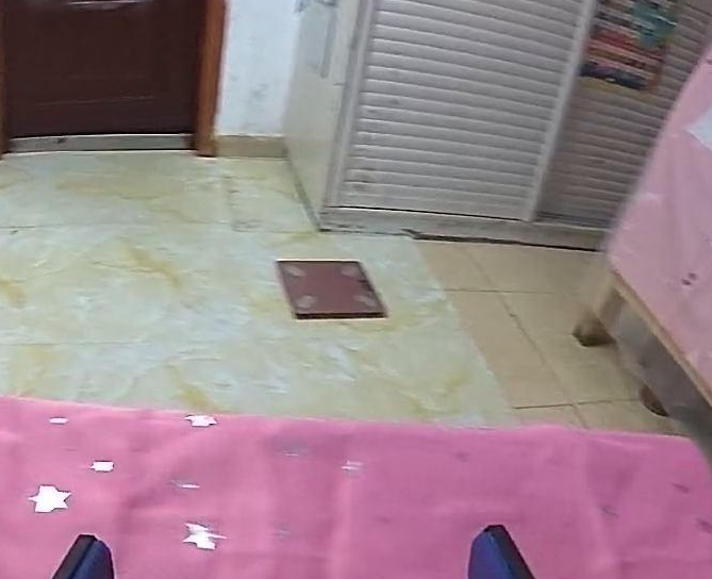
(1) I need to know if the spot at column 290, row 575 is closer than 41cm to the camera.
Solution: yes
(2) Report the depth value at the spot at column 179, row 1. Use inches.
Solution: 84.9in
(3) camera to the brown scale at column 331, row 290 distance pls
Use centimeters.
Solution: 182.0cm
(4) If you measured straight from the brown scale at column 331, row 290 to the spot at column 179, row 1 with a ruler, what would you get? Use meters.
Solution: 1.241m
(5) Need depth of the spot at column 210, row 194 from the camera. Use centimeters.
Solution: 218.1cm
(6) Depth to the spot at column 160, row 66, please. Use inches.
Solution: 89.6in
